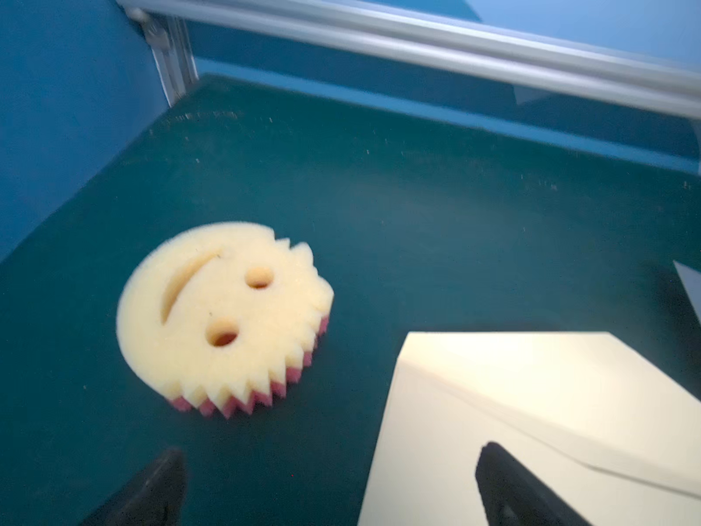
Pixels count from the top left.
How much further away from here is the point at (627, 107) than the point at (172, 197), in inches? Answer: 4.3
How much further away from here is the point at (545, 148) than the point at (593, 50), in inches? Answer: 2.0
How much further away from here is the point at (524, 463) than the point at (530, 477), in inches? Answer: 2.9
How long would a straight line from the point at (530, 477) to the point at (172, 197) be, in inches? Answer: 10.6
Need depth of the point at (493, 73) from the camera. (Unit: inches) Answer: 12.5
